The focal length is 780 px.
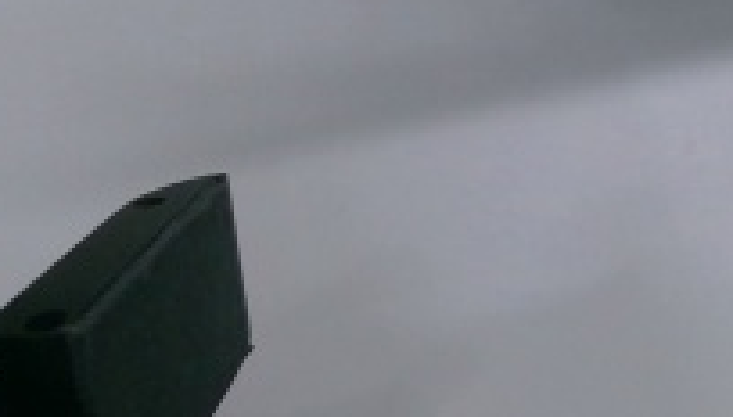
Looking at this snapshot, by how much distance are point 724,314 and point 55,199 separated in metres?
0.130

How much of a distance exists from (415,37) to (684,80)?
6.4 centimetres

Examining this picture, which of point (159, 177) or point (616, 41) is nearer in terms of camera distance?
point (159, 177)

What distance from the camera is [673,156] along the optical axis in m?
0.165

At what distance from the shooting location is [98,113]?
165 mm

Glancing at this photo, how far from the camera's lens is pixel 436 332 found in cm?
14.2

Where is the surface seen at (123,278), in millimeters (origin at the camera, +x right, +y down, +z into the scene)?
(-23, 7, 80)

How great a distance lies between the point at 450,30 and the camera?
18.1 cm

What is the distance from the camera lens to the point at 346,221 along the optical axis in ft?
0.505

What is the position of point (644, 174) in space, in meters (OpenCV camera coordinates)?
(0.060, -0.007, 0.162)

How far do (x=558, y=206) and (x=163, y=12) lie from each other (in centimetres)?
9.6

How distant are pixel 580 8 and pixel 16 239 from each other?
0.131m

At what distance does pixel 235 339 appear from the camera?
0.338 ft

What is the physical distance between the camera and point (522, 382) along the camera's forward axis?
0.451 ft

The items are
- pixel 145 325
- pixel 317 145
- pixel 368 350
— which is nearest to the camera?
pixel 145 325

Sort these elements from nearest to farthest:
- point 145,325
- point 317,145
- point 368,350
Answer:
point 145,325 → point 368,350 → point 317,145

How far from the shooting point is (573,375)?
13.8 cm

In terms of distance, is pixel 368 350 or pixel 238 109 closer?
pixel 368 350

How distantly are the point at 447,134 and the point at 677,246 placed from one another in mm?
53

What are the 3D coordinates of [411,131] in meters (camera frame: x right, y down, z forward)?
(0.010, -0.016, 0.166)

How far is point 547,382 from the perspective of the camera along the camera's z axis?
0.451 feet

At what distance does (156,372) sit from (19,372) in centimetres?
1.4

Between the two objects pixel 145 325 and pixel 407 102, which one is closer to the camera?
pixel 145 325
